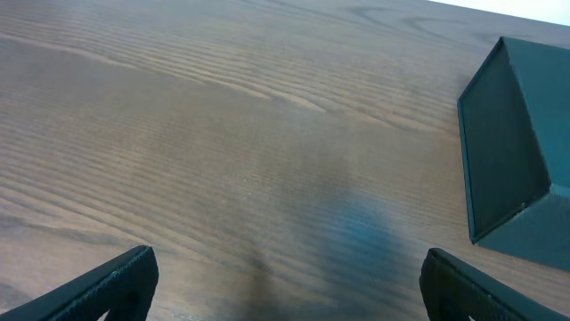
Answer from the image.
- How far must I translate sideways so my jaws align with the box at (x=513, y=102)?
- Estimate: 18cm right.
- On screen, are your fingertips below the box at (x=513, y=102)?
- Yes.
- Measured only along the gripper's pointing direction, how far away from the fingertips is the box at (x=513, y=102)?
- The box at (x=513, y=102): 15cm.
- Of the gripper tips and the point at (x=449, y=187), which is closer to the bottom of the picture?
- The gripper tips are nearer the bottom of the picture than the point at (x=449, y=187).
